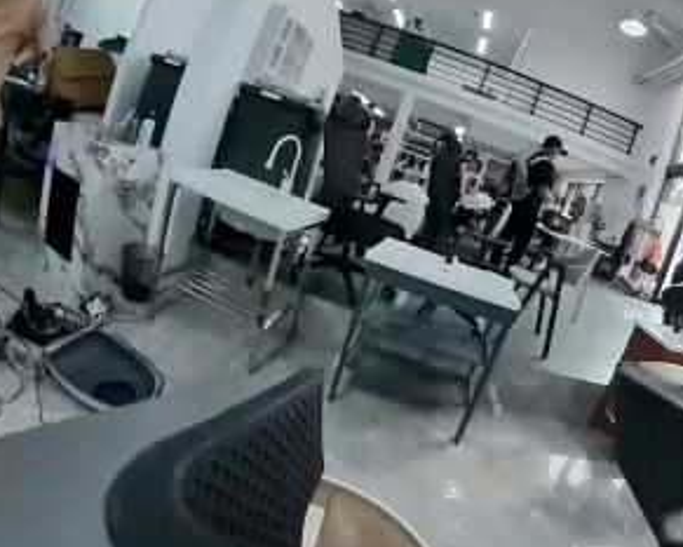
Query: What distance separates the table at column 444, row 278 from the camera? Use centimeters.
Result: 159.6
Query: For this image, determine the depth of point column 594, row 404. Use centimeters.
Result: 189.0
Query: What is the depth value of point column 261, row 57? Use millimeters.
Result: 3185
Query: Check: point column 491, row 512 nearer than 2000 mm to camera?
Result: Yes
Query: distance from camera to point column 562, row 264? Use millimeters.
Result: 1913
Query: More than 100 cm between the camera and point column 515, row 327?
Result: Yes
